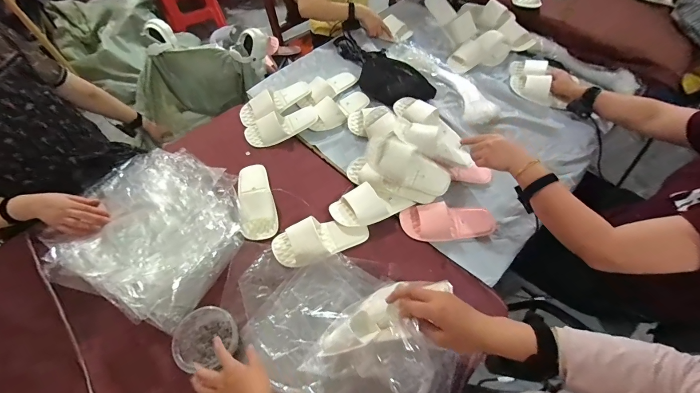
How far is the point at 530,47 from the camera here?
1.065 m

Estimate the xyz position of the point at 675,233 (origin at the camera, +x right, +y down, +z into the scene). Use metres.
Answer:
(0.530, 0.060, 0.507)

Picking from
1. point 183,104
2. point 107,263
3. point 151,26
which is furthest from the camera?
point 183,104

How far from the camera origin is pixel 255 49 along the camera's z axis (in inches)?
45.87

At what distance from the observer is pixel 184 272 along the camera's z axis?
0.667 meters

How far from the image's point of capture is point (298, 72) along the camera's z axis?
1082mm

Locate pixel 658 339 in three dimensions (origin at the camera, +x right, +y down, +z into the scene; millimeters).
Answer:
(802, 372, 811)

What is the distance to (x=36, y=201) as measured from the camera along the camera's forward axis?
70.6cm

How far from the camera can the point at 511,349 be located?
0.380 meters

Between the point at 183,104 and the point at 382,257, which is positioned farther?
the point at 183,104

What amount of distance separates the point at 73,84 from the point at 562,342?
1305 millimetres

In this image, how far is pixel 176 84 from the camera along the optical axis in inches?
49.08

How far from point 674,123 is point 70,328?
1448mm

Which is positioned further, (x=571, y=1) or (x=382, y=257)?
(x=571, y=1)

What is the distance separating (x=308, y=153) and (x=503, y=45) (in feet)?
2.589

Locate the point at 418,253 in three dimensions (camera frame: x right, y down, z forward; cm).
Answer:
(16.8, 13.9, 76.7)

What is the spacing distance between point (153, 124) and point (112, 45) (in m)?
0.914

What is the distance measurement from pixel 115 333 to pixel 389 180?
68.5cm

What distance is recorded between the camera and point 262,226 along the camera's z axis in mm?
776

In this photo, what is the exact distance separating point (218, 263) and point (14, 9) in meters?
1.666

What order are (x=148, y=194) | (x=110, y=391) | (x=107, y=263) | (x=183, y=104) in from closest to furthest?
(x=110, y=391)
(x=107, y=263)
(x=148, y=194)
(x=183, y=104)

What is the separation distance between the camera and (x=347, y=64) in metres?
1.087
